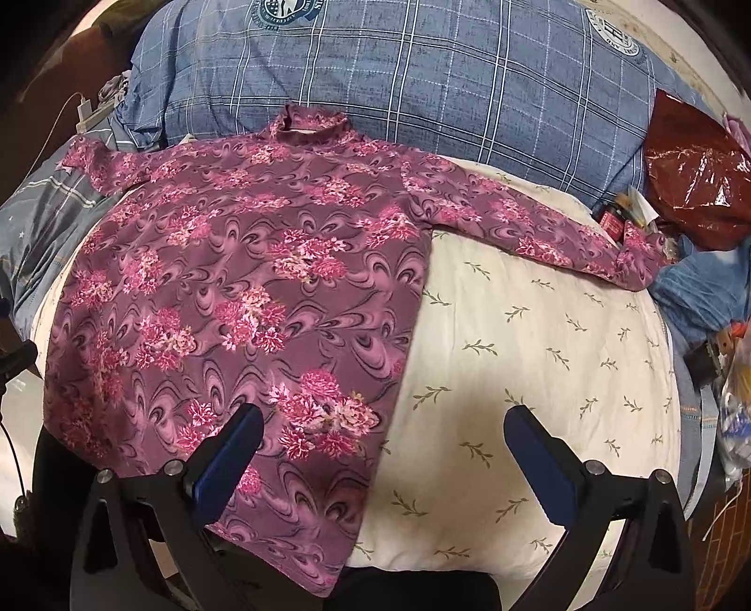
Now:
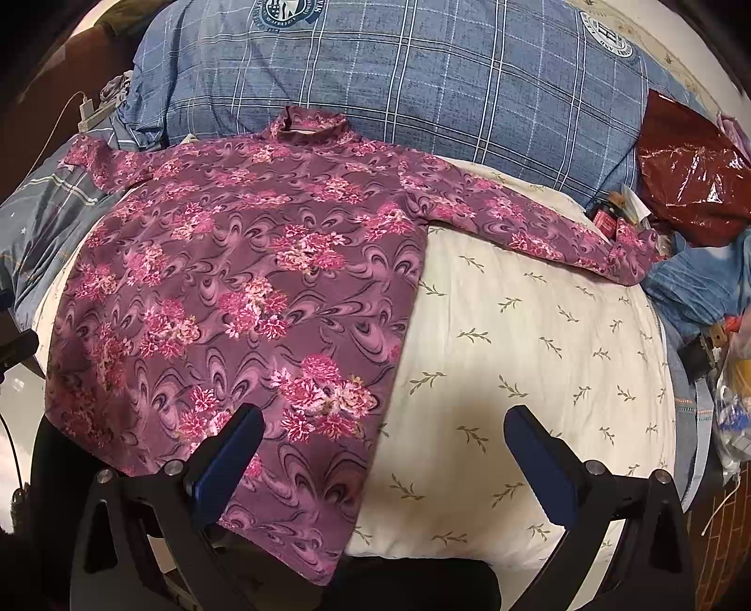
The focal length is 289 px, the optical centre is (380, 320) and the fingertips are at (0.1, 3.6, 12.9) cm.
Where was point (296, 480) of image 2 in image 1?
[296, 498]
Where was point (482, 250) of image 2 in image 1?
[488, 256]
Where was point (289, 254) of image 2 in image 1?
[288, 262]
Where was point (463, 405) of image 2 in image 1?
[468, 421]
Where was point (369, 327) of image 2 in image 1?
[371, 341]
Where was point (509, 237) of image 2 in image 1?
[516, 242]
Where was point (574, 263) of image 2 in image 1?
[582, 269]
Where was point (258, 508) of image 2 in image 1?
[258, 523]
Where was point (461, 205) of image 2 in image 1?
[466, 208]
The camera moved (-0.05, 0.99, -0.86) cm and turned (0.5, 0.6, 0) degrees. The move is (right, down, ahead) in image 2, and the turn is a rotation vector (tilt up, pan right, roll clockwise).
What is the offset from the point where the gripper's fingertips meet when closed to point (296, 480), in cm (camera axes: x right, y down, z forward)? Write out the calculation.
Same point in image 1: (296, 498)
Lens distortion: too large to triangulate
Estimated depth: about 15.2 cm
Right of the camera: about -5.1 cm
Down from the camera: about 9.8 cm
Offset = (right, down, depth) - fingertips = (-5.1, 9.8, 15.2) - (0.1, 3.6, 12.9) = (-5.2, 6.2, 2.3) cm
Between the fingers? no
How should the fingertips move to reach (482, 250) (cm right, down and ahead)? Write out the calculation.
Same point in image 1: (488, 256)
Lens distortion: small
Without the rotation = (488, 256) rotated by (-0.5, -0.6, 0) degrees = (484, 259)
Parallax in y = 259 - 250 = 9 px, too small to triangulate
Estimated depth: about 26.2 cm
Right of the camera: about 9.9 cm
Down from the camera: about -6.8 cm
Offset = (right, down, depth) - fingertips = (9.9, -6.8, 26.2) - (0.1, 3.6, 12.9) = (9.8, -10.4, 13.3) cm
Between the fingers? no
